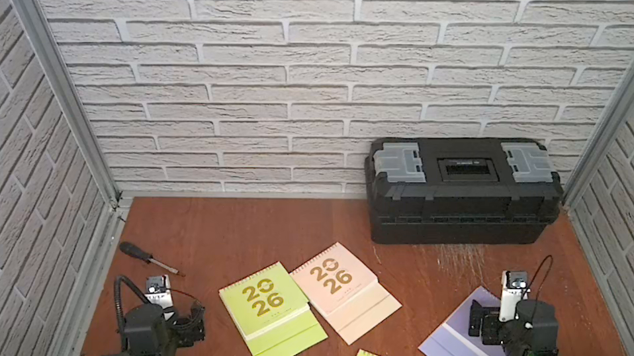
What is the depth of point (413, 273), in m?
1.088
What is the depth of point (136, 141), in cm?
115.5
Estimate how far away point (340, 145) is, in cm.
116.4
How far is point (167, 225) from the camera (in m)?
1.183
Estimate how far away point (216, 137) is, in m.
1.142
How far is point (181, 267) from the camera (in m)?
1.089
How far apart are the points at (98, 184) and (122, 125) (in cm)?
18.8
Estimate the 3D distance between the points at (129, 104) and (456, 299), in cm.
84.4
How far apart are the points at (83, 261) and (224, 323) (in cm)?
41.4
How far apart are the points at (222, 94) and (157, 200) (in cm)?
34.4
